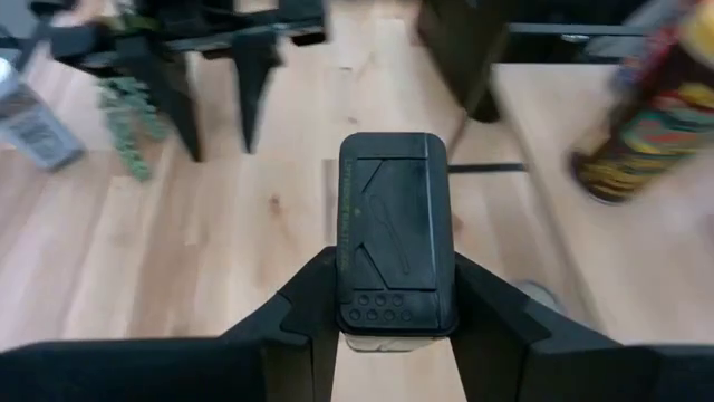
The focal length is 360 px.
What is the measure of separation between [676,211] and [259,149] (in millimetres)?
370

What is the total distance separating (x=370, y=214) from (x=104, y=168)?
1.305ft

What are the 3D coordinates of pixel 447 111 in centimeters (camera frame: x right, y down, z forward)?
(11.4, -11.8, 46.3)

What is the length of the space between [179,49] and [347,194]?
221 mm

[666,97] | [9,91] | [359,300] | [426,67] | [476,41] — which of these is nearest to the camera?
[359,300]

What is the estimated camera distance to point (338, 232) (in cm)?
9.4

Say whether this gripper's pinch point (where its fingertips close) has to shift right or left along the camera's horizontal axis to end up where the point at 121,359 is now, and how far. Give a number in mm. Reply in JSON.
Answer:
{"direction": "left", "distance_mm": 33}

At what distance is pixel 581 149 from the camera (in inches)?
9.02

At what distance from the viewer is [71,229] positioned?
343 mm

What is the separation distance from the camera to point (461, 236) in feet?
1.223

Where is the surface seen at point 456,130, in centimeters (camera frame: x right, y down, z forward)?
(12.1, -9.1, 44.6)

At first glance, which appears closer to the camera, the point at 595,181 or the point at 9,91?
the point at 595,181

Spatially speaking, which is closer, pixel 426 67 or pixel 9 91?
pixel 9 91

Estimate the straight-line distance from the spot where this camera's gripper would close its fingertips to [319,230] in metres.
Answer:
0.260

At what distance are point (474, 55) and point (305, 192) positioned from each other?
255mm

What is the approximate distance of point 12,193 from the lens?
0.357 metres

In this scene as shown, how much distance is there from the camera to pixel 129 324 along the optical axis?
0.305 metres

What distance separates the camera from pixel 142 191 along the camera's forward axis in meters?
0.370

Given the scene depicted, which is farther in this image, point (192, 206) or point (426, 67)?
point (426, 67)

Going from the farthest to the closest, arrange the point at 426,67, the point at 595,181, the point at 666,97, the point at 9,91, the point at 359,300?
the point at 426,67 → the point at 9,91 → the point at 595,181 → the point at 666,97 → the point at 359,300

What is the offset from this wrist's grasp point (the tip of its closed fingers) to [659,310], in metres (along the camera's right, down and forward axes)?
(0.153, 0.040, 0.085)

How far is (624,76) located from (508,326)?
1.021ft

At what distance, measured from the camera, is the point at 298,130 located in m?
0.428

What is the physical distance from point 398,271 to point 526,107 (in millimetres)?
230

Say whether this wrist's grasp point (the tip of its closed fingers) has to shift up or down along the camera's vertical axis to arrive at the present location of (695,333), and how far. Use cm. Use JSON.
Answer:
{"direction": "down", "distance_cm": 5.0}

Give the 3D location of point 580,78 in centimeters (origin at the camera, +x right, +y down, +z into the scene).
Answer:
(17.9, -10.1, 28.9)

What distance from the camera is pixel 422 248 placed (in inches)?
3.55
